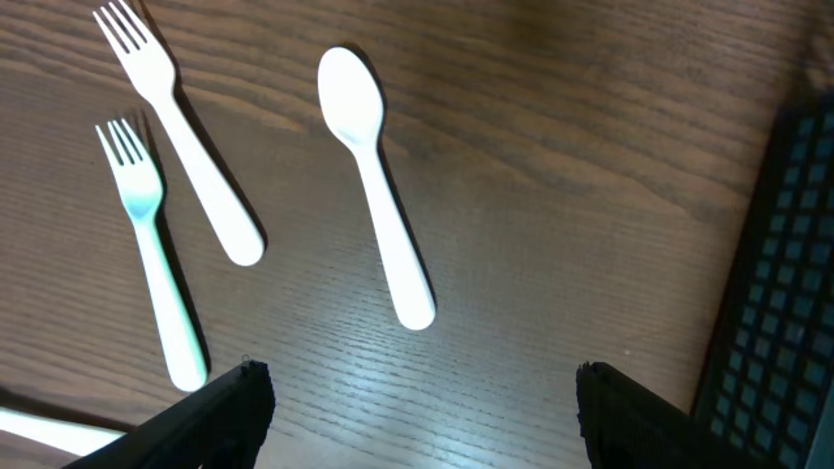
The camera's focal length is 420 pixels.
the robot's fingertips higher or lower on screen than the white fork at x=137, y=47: lower
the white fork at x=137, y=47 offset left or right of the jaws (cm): 16.0 to the left
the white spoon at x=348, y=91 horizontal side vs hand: left
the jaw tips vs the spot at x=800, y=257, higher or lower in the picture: lower
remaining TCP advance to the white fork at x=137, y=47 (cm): 19.0
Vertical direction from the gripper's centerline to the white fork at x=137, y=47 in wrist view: up
